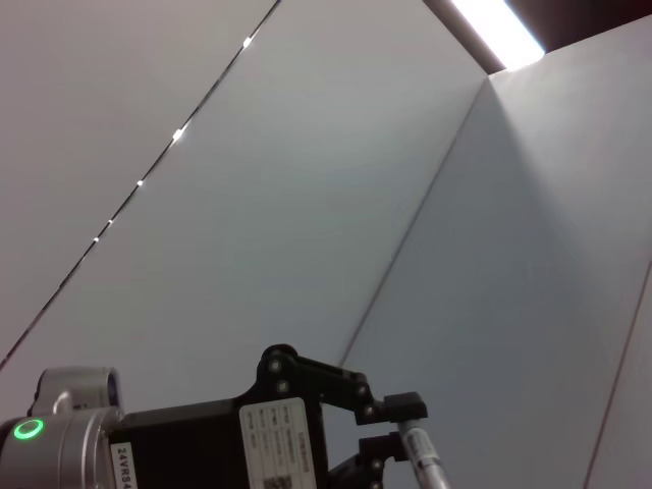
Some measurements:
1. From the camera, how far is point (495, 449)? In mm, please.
Somewhere near 632 millimetres.
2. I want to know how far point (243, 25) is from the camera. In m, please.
That's 0.860 metres.
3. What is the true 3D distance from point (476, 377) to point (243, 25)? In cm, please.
It comes to 55.9 centimetres.
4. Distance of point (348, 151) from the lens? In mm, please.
About 947 millimetres.
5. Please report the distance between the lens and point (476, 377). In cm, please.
About 71.1 centimetres from the camera.
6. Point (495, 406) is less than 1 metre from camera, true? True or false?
true
